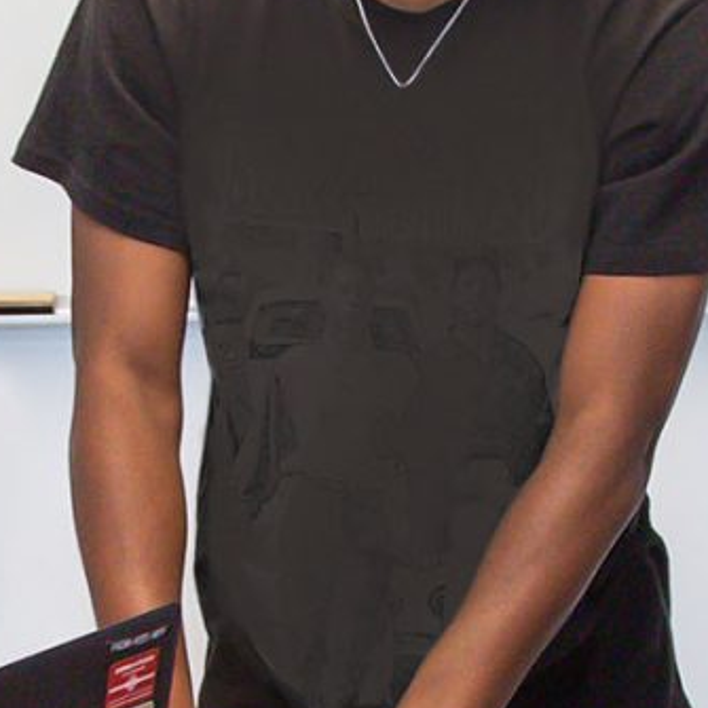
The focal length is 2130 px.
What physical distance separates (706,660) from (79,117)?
154cm

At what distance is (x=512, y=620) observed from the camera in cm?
170

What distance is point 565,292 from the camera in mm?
1785

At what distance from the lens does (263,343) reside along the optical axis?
1806 millimetres

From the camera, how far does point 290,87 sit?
5.91 feet

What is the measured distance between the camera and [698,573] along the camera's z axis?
2.99 metres

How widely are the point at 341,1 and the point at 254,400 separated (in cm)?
35

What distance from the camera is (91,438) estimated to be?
181cm

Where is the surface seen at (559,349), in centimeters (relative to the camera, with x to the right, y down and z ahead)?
(17, 0, 180)

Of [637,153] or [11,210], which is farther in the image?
[11,210]

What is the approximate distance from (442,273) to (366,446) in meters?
0.16

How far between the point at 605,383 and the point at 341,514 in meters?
0.26

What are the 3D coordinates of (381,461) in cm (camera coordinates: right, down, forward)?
(2, 9, 182)

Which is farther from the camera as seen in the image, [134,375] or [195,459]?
[195,459]

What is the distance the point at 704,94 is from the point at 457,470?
376 millimetres

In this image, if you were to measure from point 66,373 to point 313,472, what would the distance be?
982 mm

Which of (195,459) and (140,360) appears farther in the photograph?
(195,459)

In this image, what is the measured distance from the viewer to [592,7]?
5.90ft

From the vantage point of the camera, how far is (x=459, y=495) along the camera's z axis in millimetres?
1833

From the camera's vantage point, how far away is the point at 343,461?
1825 millimetres

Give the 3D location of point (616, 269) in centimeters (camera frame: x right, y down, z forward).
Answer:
(21, -7, 176)
